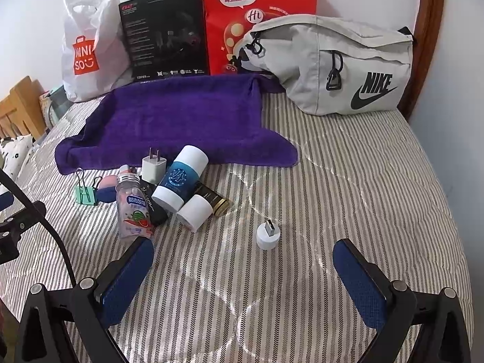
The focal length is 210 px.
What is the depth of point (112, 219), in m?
0.231
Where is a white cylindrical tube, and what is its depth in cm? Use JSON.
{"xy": [179, 178], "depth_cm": 22.0}
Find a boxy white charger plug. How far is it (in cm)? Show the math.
Position in the image: (153, 168)
Endpoints: (152, 184), (155, 153)
Size in the image = √((155 − 152)² + (184 − 153)²) = 31 px
Actual size ≈ 4.0 cm
Distance from the camera = focal length × actual size / size in the image = 210 × 4.0 / 31 = 27.1 cm
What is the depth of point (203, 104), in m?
0.374
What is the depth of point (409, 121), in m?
0.488
